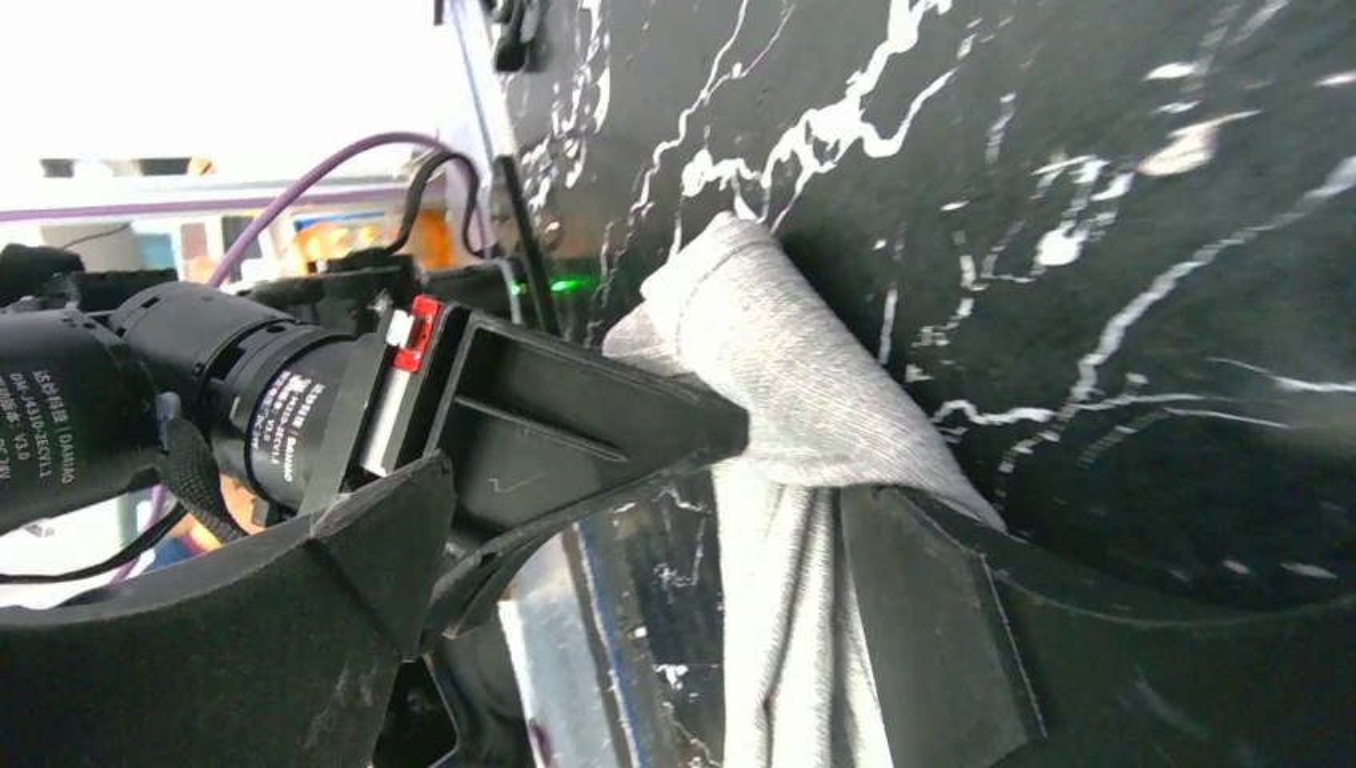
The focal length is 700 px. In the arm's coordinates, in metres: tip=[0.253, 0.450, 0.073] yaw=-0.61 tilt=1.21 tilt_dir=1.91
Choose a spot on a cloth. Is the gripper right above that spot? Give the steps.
Cloth: pixel (731, 320)
Spot straight below the gripper: (850, 433)
Gap right in the image ≈ -0.016 m
Gap up in the image ≈ 0.028 m
Image right, in the arm's axes = (cos(yaw), sin(yaw)) = (cos(-0.61), sin(-0.61)) = (0.820, -0.573)
Image up, in the arm's axes = (-sin(yaw), cos(yaw)) = (0.573, 0.820)
Move = gap right × image right + gap up × image up = -0.016 × (0.820, -0.573) + 0.028 × (0.573, 0.820) = (0.003, 0.032) m
Goal = tip + move = (0.253, 0.450) + (0.003, 0.032) = (0.256, 0.482) m
Length of the move = √(0.003² + 0.032²) = 0.032 m
Lined up (within 0.02 m)? 0.032 ≥ 0.02, so no
